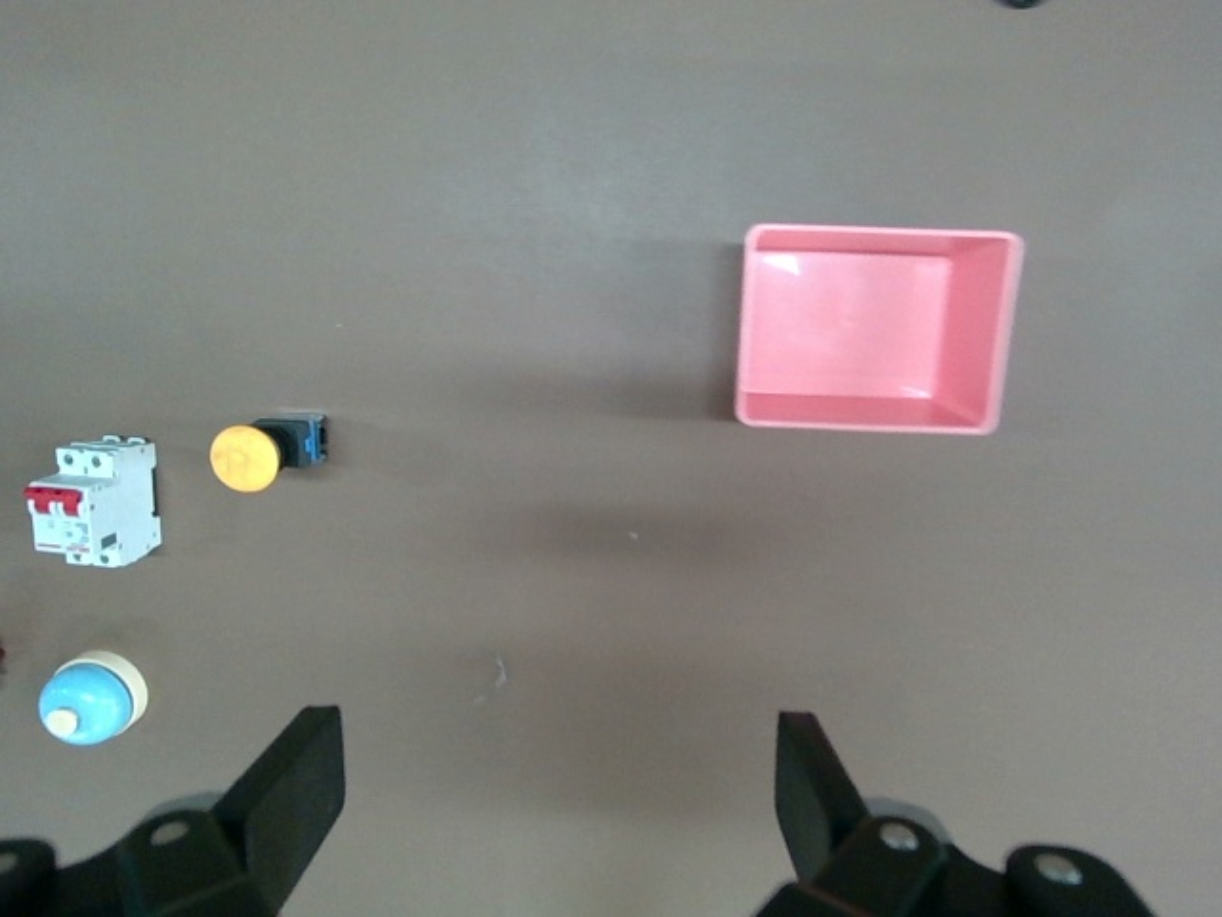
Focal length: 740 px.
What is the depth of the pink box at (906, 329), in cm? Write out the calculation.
Real size ≈ 15.3 cm
Opposite edges: (742, 324), (1009, 333)
Apparent size = √((1009 - 742)² + (333 - 324)²) = 267 px
Distance from the camera = focal length × real size / apparent size = 740 × 15.3 / 267 = 42.4 cm
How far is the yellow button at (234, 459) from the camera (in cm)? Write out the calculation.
Real size ≈ 4.0 cm
Opposite edges: (210, 459), (279, 459)
Apparent size = 279 - 210 = 69 px
Distance from the camera = focal length × real size / apparent size = 740 × 4.0 / 69 = 42.9 cm
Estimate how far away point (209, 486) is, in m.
0.508
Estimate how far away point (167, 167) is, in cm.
46.2
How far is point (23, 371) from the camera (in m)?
0.494
